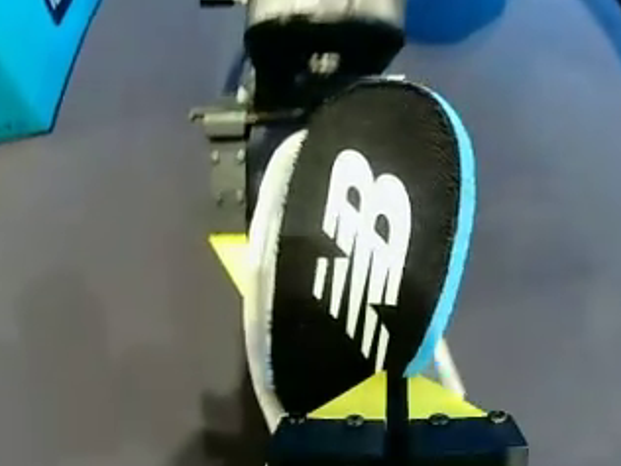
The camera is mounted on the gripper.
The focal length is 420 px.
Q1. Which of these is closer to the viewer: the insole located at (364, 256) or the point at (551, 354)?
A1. the insole located at (364, 256)

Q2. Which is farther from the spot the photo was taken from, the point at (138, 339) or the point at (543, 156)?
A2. the point at (543, 156)

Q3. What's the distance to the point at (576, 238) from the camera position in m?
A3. 0.270 m

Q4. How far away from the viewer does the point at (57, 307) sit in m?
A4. 0.249 m

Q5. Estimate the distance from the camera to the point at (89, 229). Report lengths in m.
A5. 0.268 m

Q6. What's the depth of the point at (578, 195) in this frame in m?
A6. 0.283 m

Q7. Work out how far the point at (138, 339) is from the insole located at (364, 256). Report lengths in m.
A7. 0.188 m

